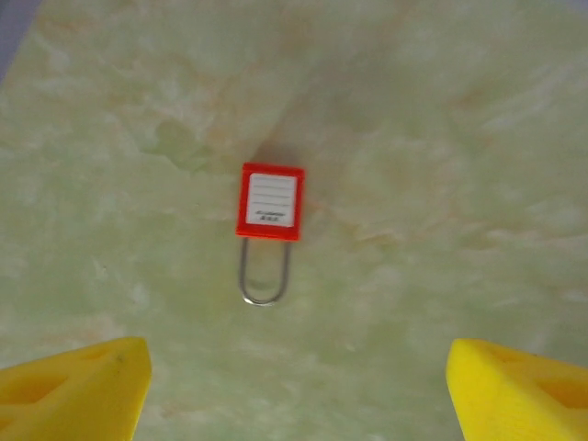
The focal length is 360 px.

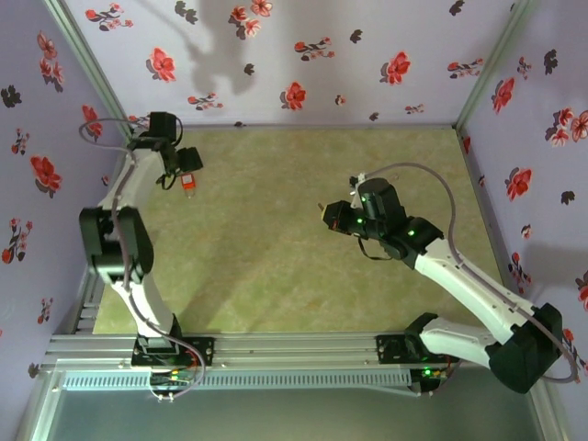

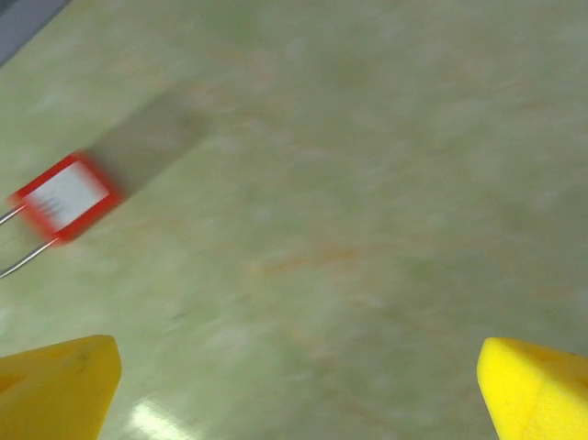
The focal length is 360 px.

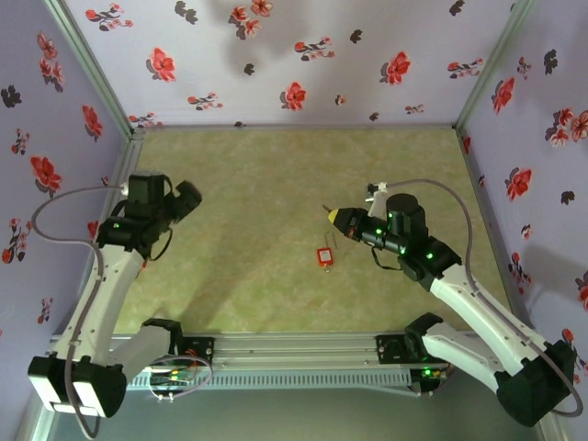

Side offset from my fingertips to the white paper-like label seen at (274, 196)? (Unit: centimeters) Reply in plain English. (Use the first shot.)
Close to 1.6 centimeters to the left.

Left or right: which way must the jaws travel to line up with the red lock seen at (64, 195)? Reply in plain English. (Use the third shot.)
Easy: left.

